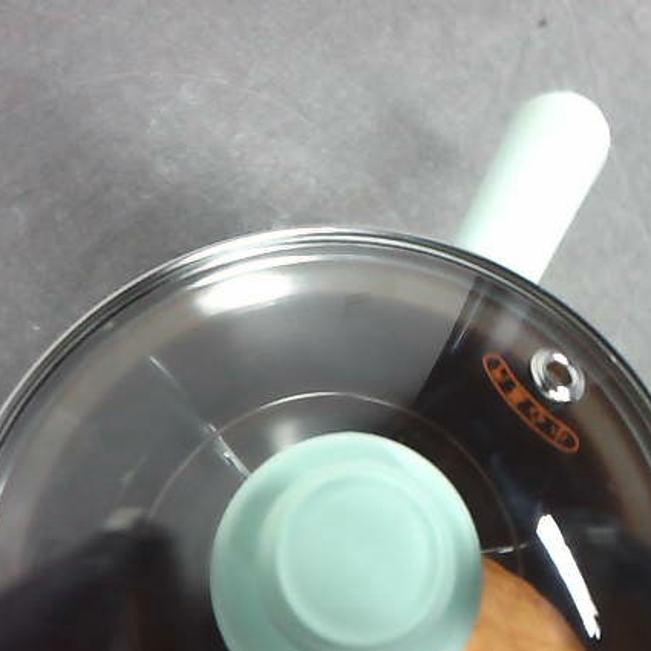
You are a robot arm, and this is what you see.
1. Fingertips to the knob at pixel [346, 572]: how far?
About 20 mm from the knob at pixel [346, 572].
